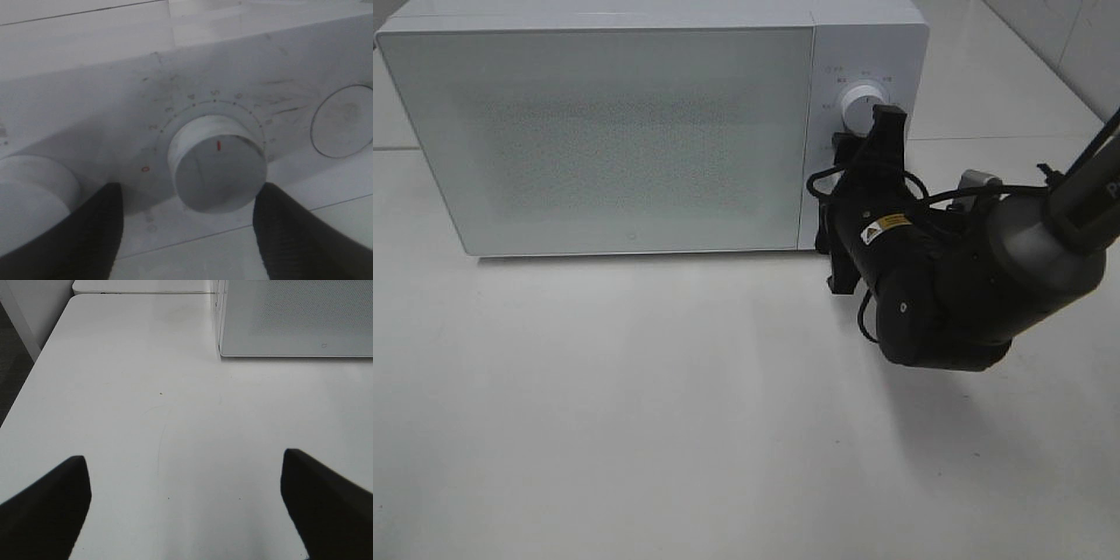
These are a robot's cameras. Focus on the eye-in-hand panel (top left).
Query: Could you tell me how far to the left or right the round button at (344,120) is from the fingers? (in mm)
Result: Right: 70 mm.
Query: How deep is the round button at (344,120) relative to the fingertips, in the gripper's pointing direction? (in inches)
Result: Approx. 0.8 in.
